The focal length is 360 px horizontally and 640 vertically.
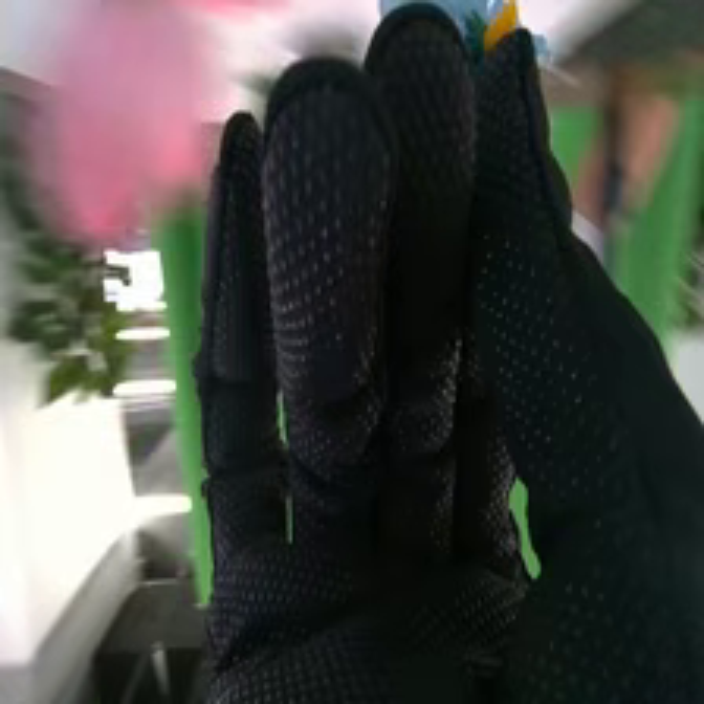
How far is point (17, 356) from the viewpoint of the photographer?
2.047 meters

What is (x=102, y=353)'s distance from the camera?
254.0 centimetres

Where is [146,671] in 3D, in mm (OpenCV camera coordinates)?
(-1306, 1129, 2196)

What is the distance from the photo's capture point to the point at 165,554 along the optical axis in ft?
8.205

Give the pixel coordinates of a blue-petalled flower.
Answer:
[466,11]

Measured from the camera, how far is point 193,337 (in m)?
1.265

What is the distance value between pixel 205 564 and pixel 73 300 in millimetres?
1722

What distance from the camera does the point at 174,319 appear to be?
1246mm

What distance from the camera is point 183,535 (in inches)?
96.83

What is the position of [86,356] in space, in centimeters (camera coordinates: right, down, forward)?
(-189.0, 2.8, 247.1)

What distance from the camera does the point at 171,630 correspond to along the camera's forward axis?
2235mm

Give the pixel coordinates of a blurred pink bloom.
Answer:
(127,117)

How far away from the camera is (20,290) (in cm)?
205.7
